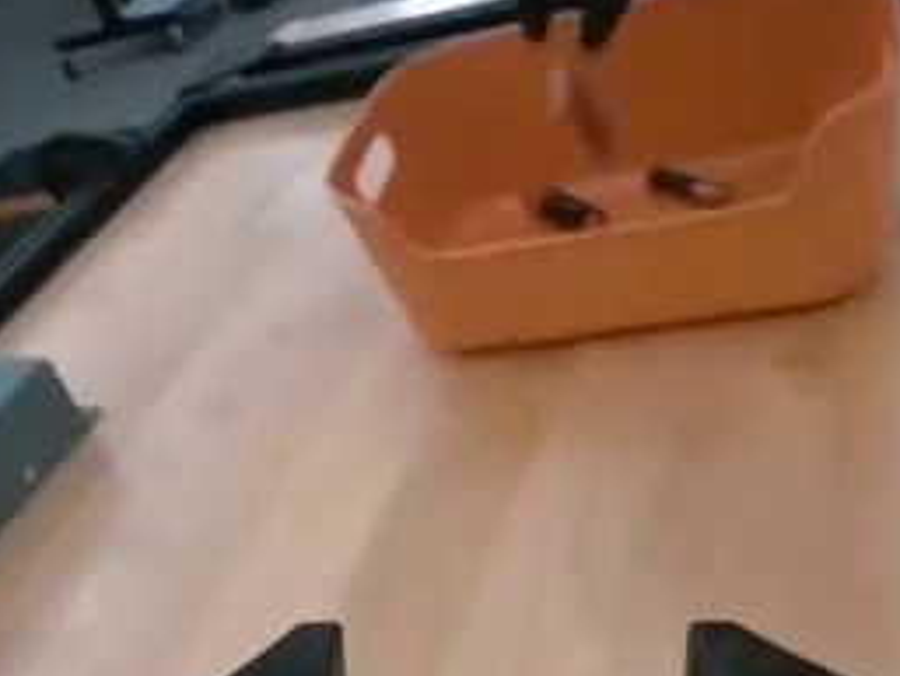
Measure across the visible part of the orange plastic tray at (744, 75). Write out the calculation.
Physical size ≈ 17.9 cm
Edge pixels: (354, 228), (895, 112)
Size in the image = √((895 − 354)² + (228 − 112)²) = 553 px
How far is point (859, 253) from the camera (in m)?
0.37
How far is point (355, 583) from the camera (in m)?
0.37
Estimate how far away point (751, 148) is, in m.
0.47
